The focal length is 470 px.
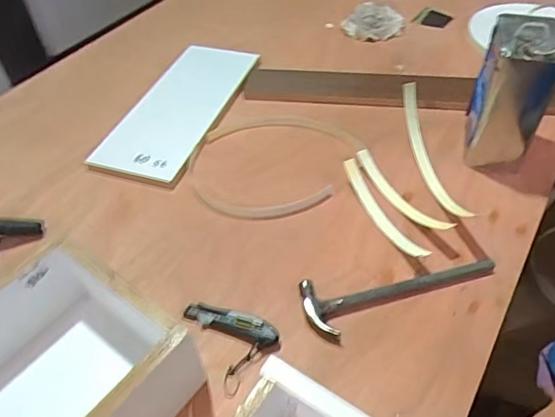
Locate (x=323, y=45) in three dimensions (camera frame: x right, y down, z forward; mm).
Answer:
(118, -415, 1205)

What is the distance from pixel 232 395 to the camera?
0.642 metres

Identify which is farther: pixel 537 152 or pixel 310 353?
pixel 537 152

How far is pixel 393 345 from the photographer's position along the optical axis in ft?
2.254

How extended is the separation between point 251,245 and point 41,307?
0.329 meters

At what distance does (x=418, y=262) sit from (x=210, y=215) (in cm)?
36.6

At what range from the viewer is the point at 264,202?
0.859 meters

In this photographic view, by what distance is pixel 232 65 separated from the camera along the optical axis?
1.113 m

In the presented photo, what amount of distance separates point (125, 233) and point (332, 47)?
72.3cm

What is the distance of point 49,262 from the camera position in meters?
0.663

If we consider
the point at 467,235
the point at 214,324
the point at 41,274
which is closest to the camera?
the point at 41,274

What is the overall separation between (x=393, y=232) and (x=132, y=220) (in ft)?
1.483

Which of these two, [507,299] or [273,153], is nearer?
[507,299]

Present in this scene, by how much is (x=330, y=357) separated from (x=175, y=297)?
0.261 metres

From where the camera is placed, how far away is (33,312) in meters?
0.655

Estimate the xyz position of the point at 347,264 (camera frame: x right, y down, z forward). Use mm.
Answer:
(115, 92, 783)

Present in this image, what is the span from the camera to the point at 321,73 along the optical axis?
3.517ft

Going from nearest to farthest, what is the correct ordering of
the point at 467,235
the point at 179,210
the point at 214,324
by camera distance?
the point at 214,324 < the point at 467,235 < the point at 179,210

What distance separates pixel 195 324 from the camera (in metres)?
0.705

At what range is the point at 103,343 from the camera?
0.665m

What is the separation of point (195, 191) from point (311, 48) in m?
0.553

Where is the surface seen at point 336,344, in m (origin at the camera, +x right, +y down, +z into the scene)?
(0.085, 0.196, 0.683)

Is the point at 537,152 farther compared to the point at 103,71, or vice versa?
the point at 103,71
